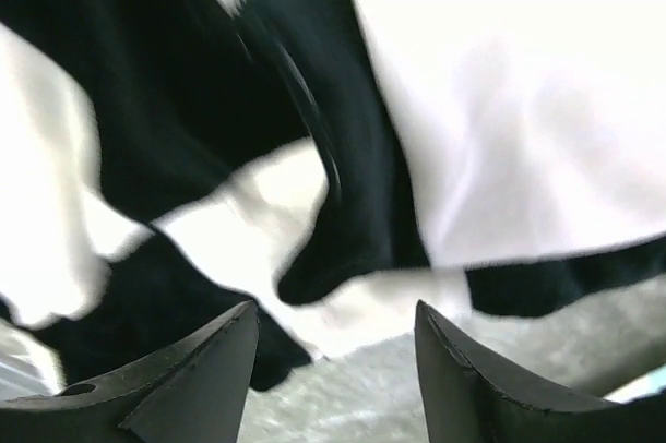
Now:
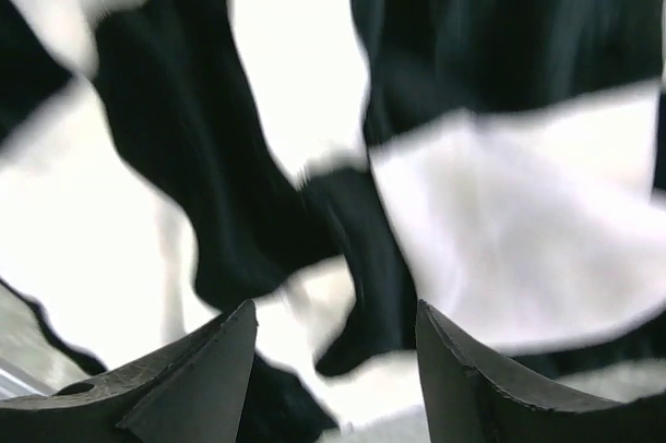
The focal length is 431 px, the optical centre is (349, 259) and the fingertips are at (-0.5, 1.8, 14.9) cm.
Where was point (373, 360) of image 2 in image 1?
[353, 281]
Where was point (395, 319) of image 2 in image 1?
[383, 223]
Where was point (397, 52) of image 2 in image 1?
out of view
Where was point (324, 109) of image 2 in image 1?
out of view
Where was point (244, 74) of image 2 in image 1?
out of view
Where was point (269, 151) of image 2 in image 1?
out of view
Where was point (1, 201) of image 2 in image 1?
out of view
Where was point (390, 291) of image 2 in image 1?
[376, 186]
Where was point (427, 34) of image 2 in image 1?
out of view
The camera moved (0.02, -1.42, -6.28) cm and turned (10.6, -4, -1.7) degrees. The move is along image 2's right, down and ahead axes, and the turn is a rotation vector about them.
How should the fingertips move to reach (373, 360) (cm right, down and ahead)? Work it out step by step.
Match in image 1: (353, 281)
Lens distortion: small
Corrected for the turn = (353, 281) rotated by (-10.6, 4, 1.7) degrees = (382, 363)
Shift in x = 382 - 373 = 9 px, too small to triangulate
Depth ≈ 25.5 cm
Right of the camera = (x - centre x) × depth / focal length = (373 - 349) × 25.5 / 431 = 1.4 cm
Down from the camera = (y - centre y) × depth / focal length = (360 - 259) × 25.5 / 431 = 6.0 cm
From the fingertips = (right, down, depth) - fingertips = (1.4, 6.0, 25.5) - (-0.5, 1.8, 14.9) = (1.9, 4.2, 10.6) cm
Between the fingers? no
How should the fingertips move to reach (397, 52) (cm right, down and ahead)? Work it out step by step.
Match in image 1: out of view, so can't triangulate
Depth ≈ 18.1 cm
Right of the camera = (x - centre x) × depth / focal length = (397 - 349) × 18.1 / 431 = 2.0 cm
Down from the camera = (y - centre y) × depth / focal length = (52 - 259) × 18.1 / 431 = -8.7 cm
From the fingertips = (right, down, depth) - fingertips = (2.0, -8.7, 18.1) - (-0.5, 1.8, 14.9) = (2.5, -10.5, 3.2) cm
Between the fingers? no
